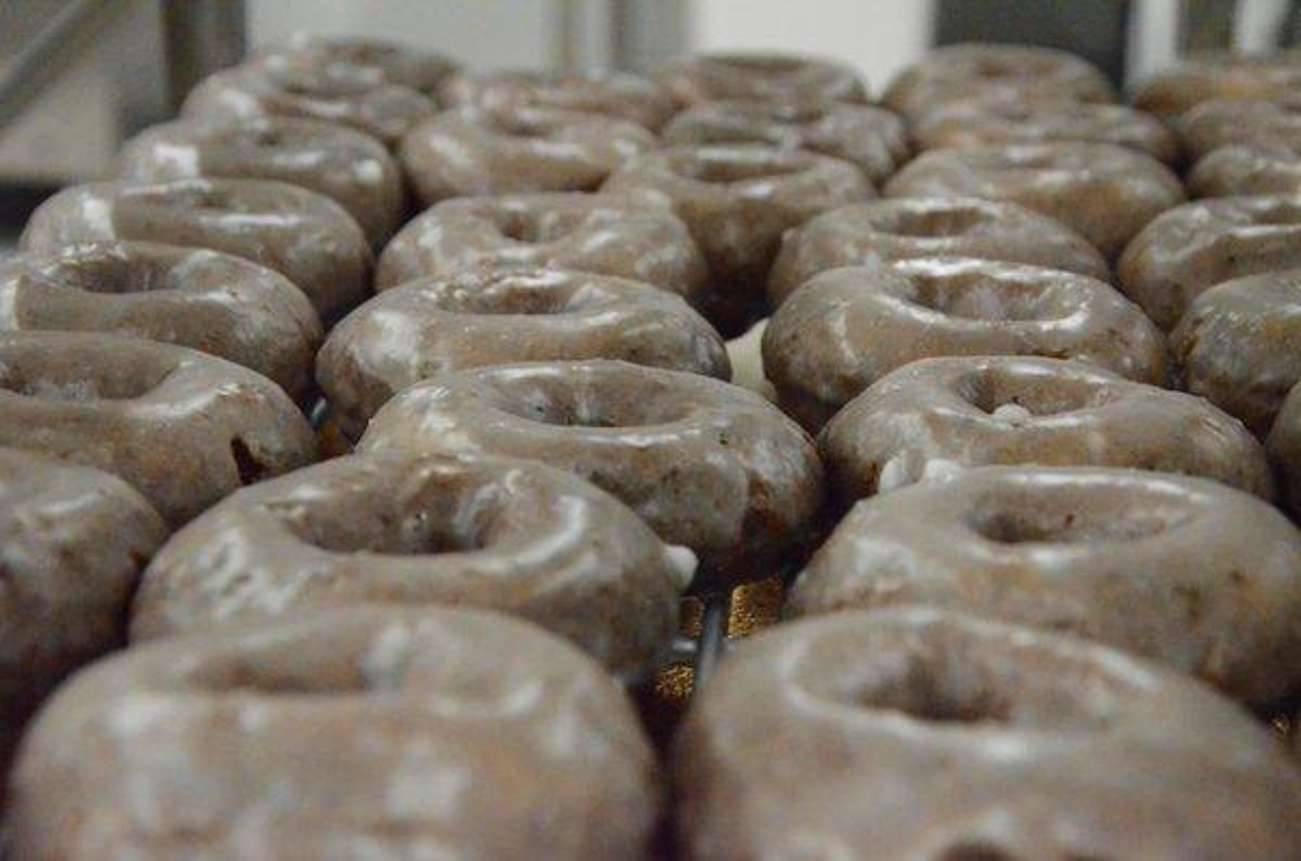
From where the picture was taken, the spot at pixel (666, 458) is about 49.3 cm away.
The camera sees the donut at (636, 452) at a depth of 49.1 cm.
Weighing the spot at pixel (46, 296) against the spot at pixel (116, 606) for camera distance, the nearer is the spot at pixel (116, 606).
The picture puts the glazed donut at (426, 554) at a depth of 46.2 cm.
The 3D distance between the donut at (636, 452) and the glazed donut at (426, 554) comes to 5.0 cm.
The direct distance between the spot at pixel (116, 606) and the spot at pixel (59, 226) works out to 23.2 cm.
